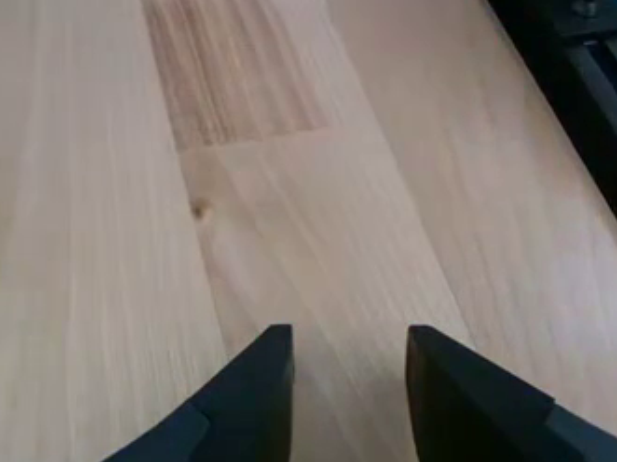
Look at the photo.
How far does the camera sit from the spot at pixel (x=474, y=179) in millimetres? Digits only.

136

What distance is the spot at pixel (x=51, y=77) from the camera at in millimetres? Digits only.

130

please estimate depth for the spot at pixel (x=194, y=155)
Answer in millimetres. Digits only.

127

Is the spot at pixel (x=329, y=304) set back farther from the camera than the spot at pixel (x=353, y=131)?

no

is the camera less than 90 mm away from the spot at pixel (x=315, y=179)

no

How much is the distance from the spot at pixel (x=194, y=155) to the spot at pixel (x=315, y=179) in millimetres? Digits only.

26

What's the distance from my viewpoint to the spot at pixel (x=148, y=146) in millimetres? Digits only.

126

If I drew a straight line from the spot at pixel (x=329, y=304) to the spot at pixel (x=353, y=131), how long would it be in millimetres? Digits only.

43

